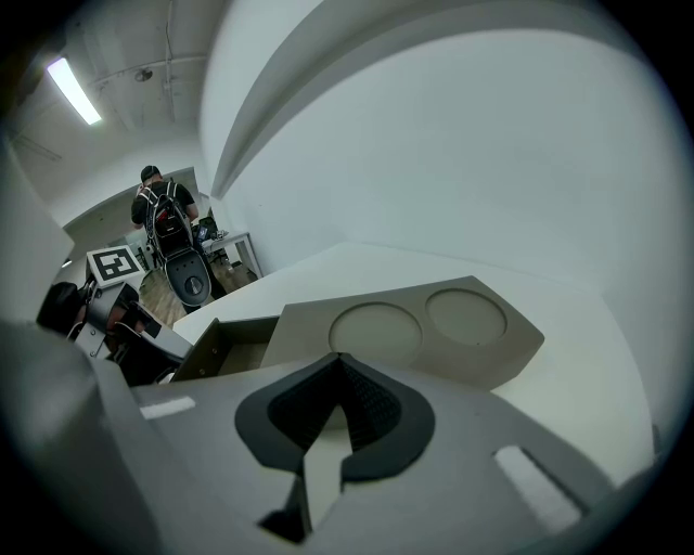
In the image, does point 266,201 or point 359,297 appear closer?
point 359,297

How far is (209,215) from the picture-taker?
125.42 inches

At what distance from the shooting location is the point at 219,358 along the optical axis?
174mm

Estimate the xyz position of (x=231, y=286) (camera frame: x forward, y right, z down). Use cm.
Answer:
(229.0, -182.2, 18.8)

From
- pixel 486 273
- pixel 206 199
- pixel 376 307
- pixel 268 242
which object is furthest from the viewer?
pixel 206 199

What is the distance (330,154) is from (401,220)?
1.183 ft

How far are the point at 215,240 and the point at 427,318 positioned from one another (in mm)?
2173

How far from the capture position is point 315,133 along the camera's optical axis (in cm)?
51.3

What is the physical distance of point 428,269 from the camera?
13.50 inches

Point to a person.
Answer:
[163,201]

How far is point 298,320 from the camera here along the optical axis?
0.15m

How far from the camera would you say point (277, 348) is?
0.456ft

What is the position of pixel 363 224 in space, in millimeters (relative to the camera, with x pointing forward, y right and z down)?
(551, 61, -173)

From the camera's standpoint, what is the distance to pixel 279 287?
1.224 feet

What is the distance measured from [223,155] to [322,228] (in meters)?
1.28

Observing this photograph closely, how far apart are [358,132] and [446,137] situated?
0.863 ft

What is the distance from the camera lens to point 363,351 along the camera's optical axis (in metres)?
0.13

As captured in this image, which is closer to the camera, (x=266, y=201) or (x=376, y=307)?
(x=376, y=307)
